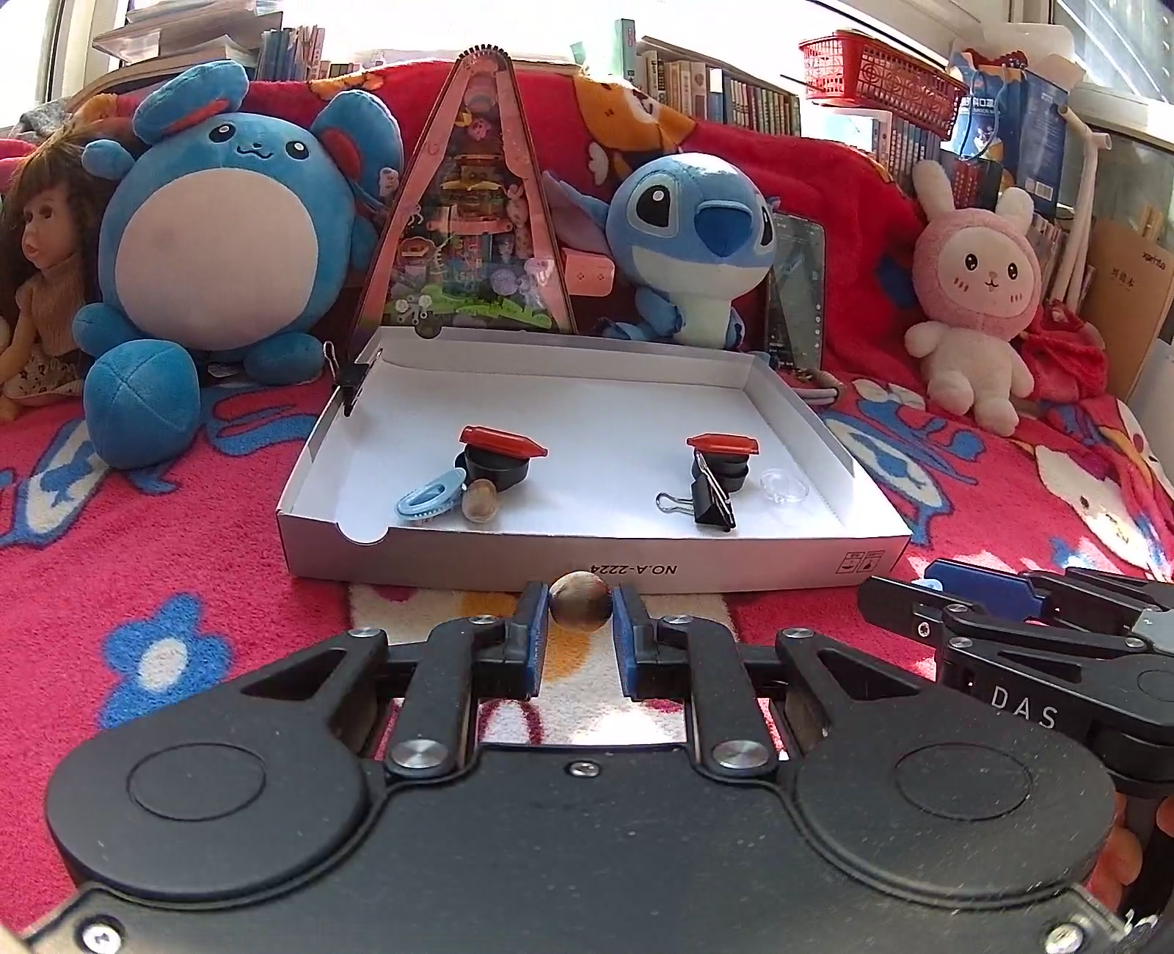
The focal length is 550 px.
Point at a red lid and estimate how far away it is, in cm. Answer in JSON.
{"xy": [499, 442], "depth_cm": 27.5}
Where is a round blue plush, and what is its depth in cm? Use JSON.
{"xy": [140, 395], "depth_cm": 22.3}
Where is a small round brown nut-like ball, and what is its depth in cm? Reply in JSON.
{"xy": [580, 597], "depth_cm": 14.1}
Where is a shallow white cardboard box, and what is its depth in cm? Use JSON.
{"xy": [613, 412], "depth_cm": 37.8}
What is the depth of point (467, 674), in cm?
8.2
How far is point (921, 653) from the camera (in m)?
0.225
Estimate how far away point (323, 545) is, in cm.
19.9
